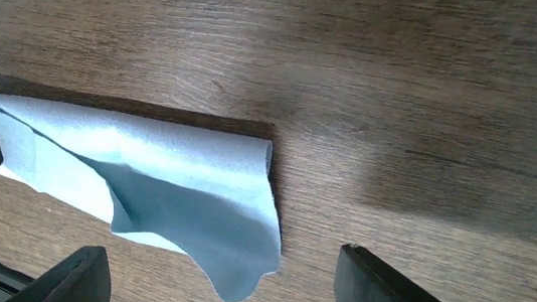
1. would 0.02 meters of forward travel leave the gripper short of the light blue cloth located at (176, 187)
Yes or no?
yes
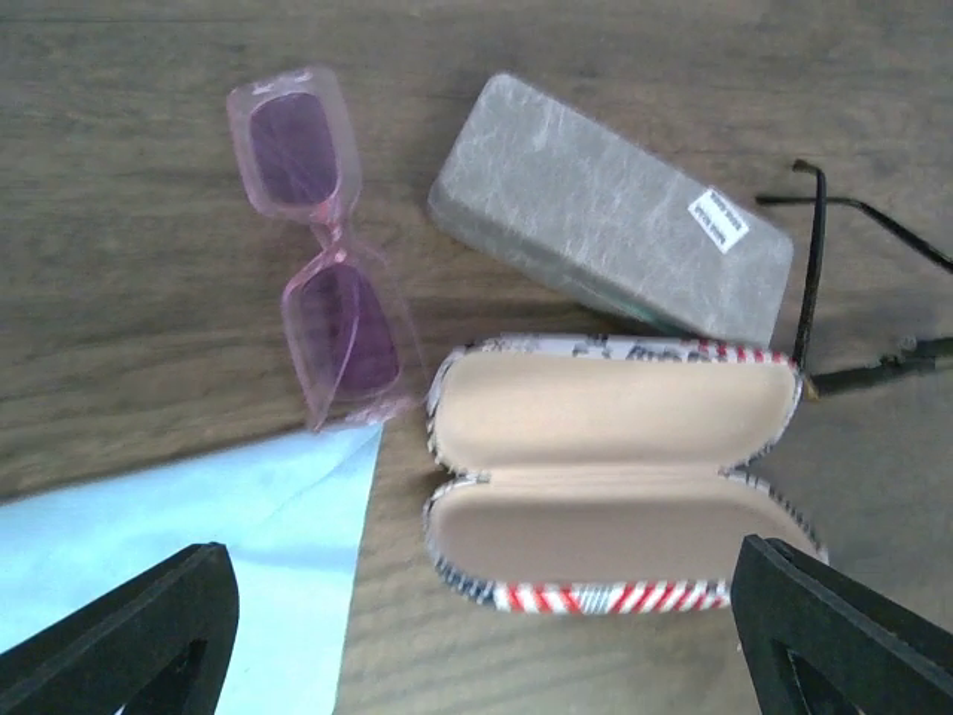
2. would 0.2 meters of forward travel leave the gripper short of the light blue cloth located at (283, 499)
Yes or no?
no
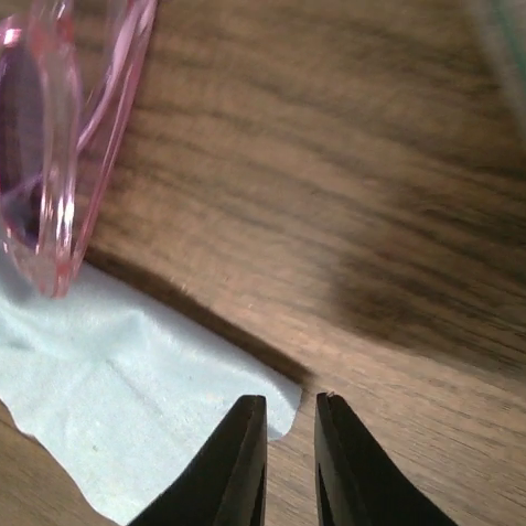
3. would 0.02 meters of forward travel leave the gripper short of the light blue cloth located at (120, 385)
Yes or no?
yes
